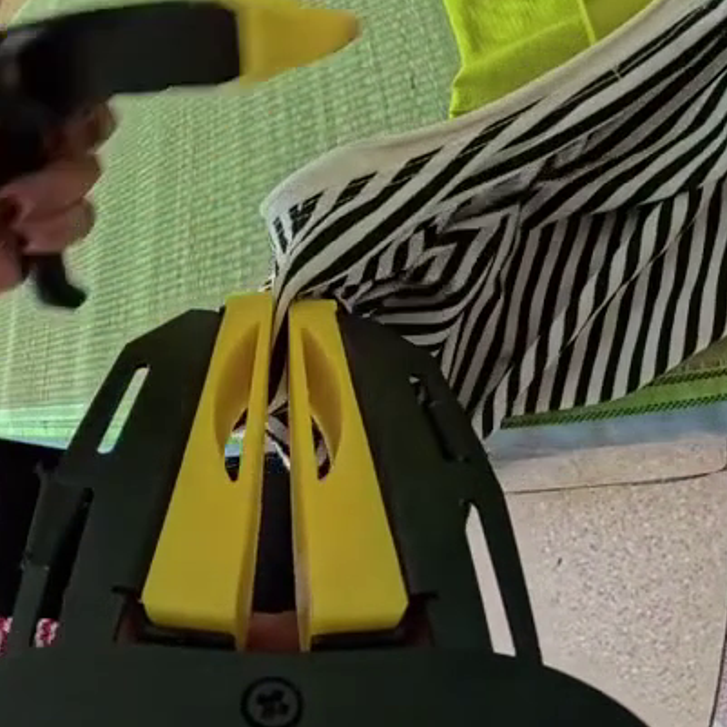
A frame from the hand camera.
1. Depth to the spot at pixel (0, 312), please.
Estimated at 0.478 metres.
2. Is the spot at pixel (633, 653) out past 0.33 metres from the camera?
yes
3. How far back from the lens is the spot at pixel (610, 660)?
Close to 0.656 metres.
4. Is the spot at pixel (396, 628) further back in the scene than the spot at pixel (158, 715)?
yes
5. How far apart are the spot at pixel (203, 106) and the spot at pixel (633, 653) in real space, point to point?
0.873 metres or so.
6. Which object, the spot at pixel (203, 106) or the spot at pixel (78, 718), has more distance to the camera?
The farther one is the spot at pixel (203, 106).
